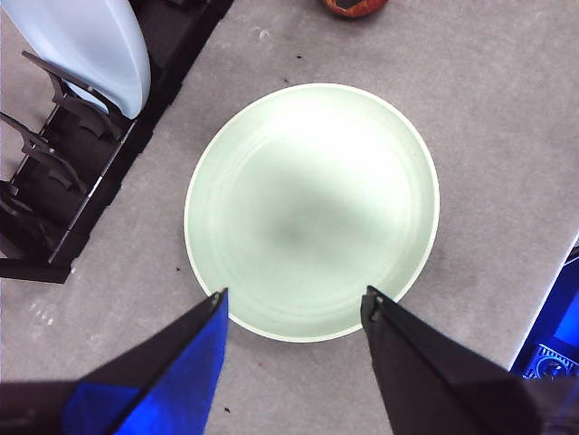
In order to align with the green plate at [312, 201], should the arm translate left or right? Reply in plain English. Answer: Compared with the jaws, the green plate is off to the right.
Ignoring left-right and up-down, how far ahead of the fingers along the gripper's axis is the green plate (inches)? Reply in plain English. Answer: The approach-axis offset between the TCP and the green plate is 8.1 inches.
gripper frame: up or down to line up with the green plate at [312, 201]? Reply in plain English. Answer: In the tool frame, the vertical direction toward the green plate at [312, 201] is down.
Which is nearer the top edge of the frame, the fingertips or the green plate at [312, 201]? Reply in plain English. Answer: The green plate at [312, 201] is nearer the top of the frame than the fingertips.
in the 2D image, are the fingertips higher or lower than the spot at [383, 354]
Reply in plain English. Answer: In the 2D image, the fingertips appear higher than the spot at [383, 354].
